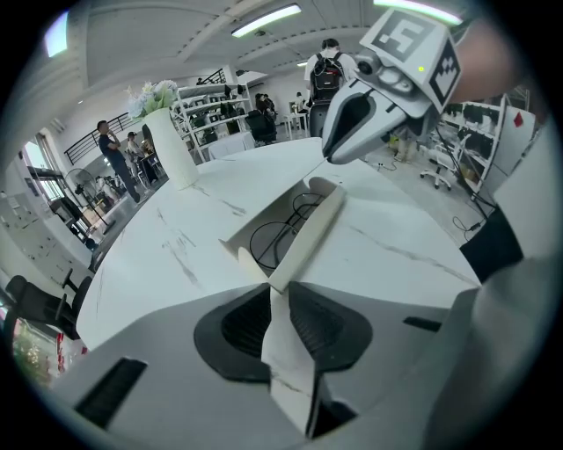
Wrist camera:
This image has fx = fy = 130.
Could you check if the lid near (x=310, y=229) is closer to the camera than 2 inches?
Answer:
no
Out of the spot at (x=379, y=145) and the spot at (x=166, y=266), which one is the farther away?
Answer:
the spot at (x=166, y=266)
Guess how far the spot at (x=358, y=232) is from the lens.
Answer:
around 5.6 inches
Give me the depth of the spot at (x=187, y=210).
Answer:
around 9.9 inches
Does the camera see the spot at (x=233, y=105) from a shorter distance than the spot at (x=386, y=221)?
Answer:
no
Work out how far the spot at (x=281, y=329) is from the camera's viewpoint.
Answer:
around 3.6 inches
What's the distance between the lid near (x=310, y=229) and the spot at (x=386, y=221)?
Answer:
around 4.1 inches
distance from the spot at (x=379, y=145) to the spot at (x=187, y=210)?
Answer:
around 13.5 inches
